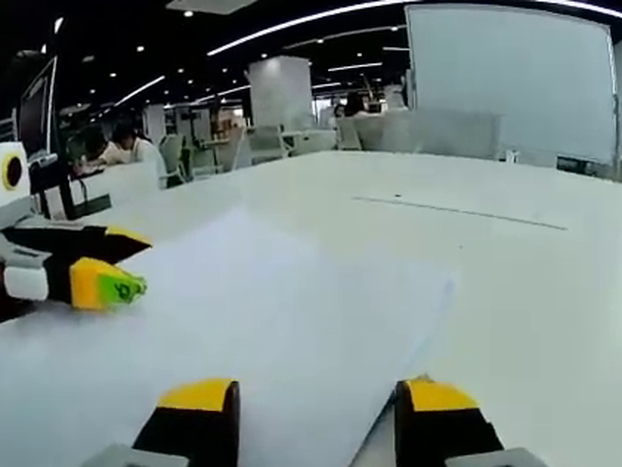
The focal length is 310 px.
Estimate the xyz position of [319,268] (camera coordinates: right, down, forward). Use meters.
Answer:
(0.007, 0.027, 0.240)

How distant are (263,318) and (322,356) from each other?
0.162ft

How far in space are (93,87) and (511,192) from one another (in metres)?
6.83

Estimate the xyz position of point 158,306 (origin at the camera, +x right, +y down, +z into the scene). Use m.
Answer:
(-0.105, 0.050, 0.193)

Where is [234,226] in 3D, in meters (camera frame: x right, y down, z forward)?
(-0.090, -0.008, 0.359)

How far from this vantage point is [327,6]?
3.56 meters

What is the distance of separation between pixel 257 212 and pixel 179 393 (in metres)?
0.33

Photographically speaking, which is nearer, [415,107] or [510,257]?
[510,257]

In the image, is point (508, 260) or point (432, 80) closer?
point (508, 260)

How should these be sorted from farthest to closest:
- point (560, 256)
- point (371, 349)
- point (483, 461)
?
point (560, 256), point (371, 349), point (483, 461)

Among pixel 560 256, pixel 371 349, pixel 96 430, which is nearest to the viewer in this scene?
pixel 96 430

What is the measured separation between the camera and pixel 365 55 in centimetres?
480.1

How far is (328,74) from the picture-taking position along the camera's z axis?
5207 millimetres

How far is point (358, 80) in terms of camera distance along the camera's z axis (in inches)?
196.79

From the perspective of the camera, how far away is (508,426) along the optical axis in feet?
0.29

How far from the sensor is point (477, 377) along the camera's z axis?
119mm

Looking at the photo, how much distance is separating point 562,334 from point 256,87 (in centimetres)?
579.2

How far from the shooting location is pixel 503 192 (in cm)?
43.4

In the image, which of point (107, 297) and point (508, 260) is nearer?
point (107, 297)

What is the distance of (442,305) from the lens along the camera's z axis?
179mm

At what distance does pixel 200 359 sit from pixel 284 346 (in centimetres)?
4.5

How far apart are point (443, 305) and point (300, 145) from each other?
3437mm

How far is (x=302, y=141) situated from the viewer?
3.50m
